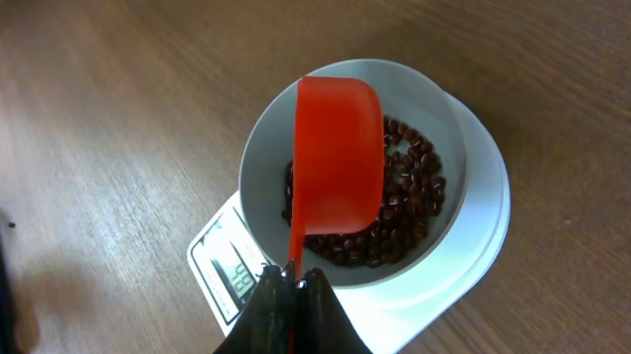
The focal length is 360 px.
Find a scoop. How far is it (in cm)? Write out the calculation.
Location: (339, 153)
Endpoints: (294, 176), (381, 180)
Apparent size = sqrt((381 - 294)^2 + (180 - 176)^2) = 87 px
Physical size ≈ 2.5 cm
Distance = focal length * physical size / apparent size = 360 * 2.5 / 87 = 10.3 cm
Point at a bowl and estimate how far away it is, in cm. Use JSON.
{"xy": [413, 99], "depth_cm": 19.8}
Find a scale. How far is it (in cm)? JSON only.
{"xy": [406, 302], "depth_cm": 19.6}
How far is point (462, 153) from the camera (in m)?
0.169
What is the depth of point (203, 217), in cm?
31.6
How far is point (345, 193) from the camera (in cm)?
10.2
